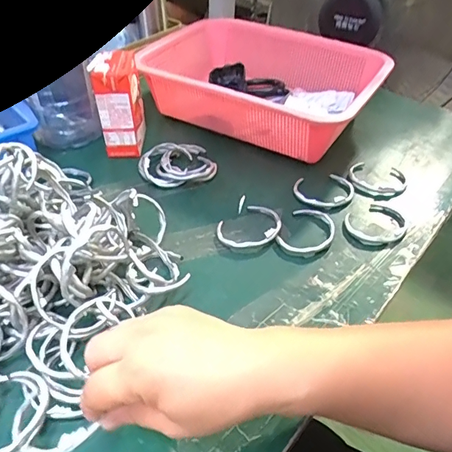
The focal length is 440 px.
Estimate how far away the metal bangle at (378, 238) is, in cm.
46.0
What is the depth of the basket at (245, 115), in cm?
60.0
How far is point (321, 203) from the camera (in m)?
0.496
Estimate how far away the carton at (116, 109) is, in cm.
53.3
